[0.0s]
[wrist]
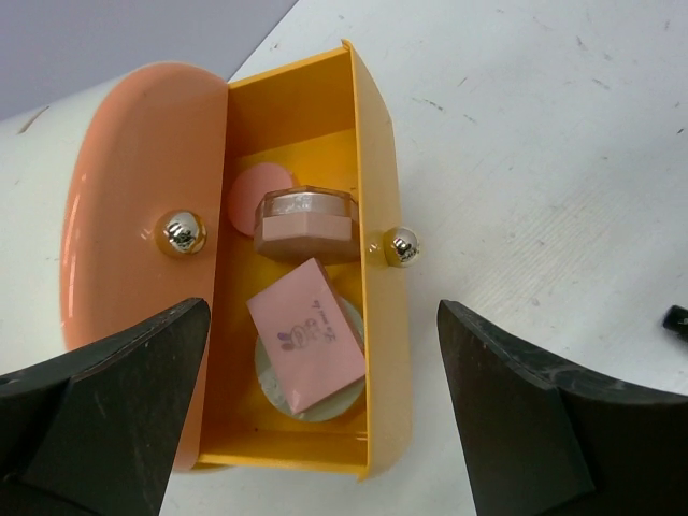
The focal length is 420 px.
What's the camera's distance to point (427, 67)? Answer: about 15.9 in
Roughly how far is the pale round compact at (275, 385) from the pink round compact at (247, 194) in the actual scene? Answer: about 5.3 in
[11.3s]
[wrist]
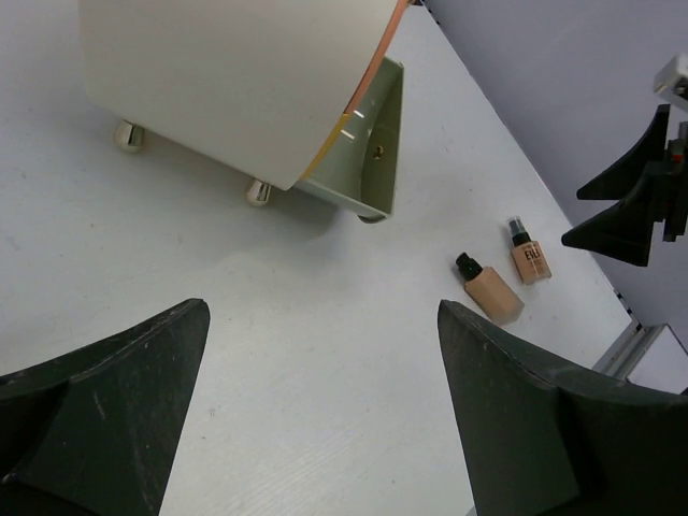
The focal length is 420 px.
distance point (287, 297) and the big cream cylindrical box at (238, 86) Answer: about 8.0 in
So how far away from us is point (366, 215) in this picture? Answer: about 15.1 in
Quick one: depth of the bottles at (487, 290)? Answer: about 19.7 in
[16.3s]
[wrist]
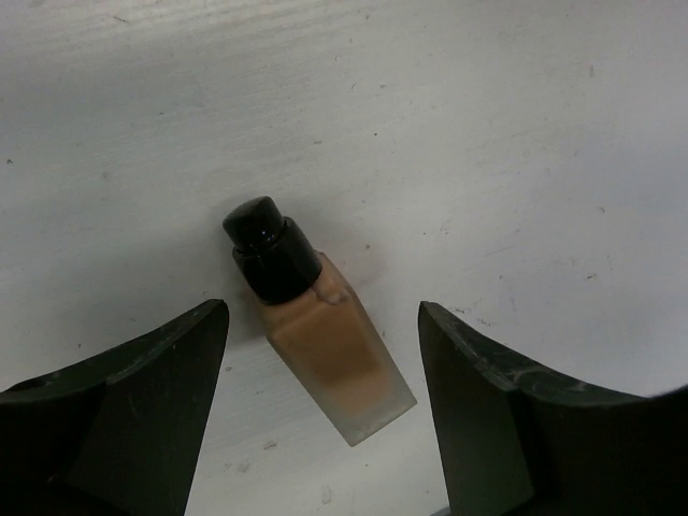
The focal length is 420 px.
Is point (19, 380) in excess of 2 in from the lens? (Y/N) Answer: Y
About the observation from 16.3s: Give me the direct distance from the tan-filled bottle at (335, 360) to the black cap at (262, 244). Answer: about 1.9 in
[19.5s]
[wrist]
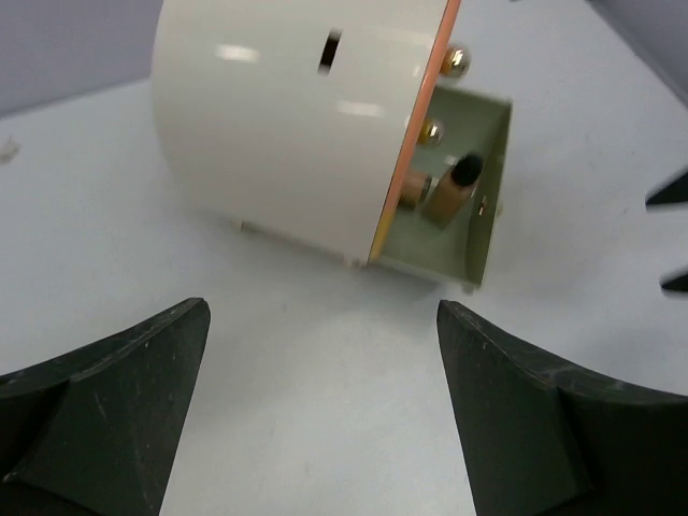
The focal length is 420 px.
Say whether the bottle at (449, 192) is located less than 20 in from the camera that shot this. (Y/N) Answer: Y
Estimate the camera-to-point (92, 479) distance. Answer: about 3.2 in
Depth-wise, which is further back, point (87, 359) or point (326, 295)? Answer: point (326, 295)
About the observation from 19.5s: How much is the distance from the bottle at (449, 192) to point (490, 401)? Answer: about 13.0 in
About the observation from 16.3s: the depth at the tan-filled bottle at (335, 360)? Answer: about 5.6 in
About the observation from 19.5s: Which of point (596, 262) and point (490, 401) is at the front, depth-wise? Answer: point (490, 401)
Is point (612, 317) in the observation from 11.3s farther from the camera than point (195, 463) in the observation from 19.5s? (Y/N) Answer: Y
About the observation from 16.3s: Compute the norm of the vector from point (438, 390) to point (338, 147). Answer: about 3.4 in
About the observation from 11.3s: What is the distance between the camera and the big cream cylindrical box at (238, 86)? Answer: about 10.0 in
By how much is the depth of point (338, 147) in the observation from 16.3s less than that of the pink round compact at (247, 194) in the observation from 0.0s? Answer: 6.2 in
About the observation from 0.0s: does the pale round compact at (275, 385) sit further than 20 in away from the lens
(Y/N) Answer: N
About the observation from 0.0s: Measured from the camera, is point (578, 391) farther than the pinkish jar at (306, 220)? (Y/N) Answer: N
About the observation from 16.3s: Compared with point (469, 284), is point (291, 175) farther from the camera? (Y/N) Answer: N
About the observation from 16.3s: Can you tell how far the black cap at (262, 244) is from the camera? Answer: about 4.9 in
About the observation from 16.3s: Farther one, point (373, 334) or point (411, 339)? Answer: point (411, 339)
